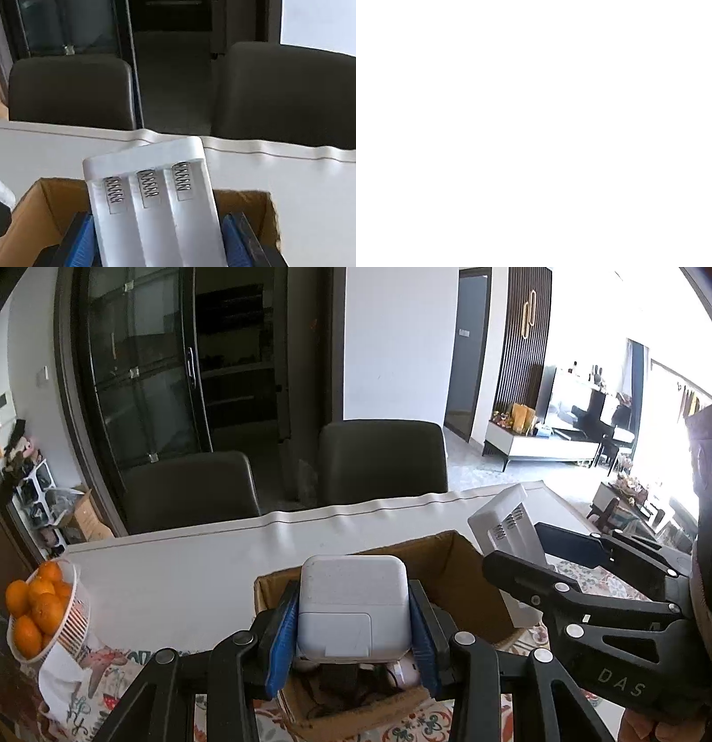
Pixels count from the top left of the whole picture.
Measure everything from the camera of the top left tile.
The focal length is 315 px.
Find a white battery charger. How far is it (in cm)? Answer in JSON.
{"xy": [160, 241], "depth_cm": 11.2}
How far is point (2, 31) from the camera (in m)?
1.624
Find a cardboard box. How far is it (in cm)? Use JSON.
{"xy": [32, 231], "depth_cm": 29.7}
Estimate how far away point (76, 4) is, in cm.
148.8
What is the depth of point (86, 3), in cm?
146.9
